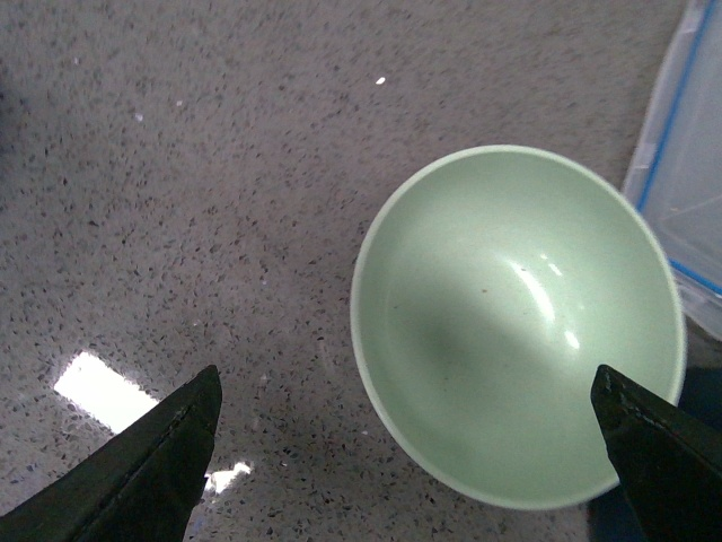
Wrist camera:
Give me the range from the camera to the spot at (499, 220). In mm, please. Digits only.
201

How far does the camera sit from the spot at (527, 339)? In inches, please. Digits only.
8.4

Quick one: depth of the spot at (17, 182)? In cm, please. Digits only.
19.4

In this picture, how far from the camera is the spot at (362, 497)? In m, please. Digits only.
0.190

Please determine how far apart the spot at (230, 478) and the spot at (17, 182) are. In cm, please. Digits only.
15.7

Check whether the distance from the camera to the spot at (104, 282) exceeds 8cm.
yep

